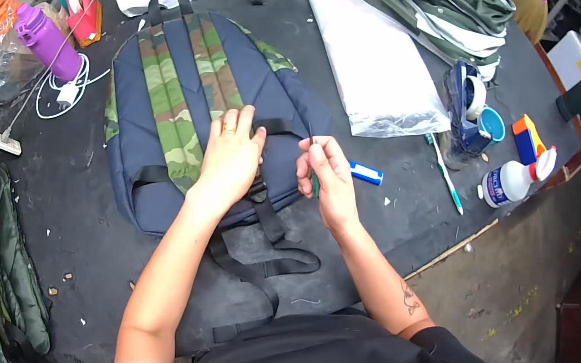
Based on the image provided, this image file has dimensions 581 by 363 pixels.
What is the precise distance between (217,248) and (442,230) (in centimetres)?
41.2

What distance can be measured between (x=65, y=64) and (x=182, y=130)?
1.335 feet

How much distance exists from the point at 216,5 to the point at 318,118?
419mm

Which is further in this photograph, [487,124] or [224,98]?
[487,124]

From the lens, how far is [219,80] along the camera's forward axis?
1.407 feet

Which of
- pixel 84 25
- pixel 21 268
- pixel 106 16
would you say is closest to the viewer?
pixel 21 268

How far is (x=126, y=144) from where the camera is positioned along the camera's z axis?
394mm

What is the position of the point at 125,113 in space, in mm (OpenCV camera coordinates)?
(-273, -118, 403)

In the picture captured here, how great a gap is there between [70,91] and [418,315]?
0.791 meters

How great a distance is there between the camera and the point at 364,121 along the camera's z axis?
50.2cm

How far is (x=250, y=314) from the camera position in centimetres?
40.3

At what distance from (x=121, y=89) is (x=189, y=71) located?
0.129 meters

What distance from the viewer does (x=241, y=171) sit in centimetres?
34.4

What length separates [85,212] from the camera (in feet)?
1.353

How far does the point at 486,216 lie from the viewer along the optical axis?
1.646 feet

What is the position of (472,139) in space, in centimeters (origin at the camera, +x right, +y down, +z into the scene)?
(33.4, -7.6, 42.9)

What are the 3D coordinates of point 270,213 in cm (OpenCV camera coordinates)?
(-2.9, 4.8, 41.9)

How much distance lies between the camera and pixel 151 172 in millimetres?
379

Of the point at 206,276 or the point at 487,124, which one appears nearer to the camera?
the point at 206,276

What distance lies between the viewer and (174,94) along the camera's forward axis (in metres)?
0.404

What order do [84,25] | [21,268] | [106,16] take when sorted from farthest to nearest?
[106,16] > [84,25] > [21,268]

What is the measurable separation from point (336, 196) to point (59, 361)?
589 mm
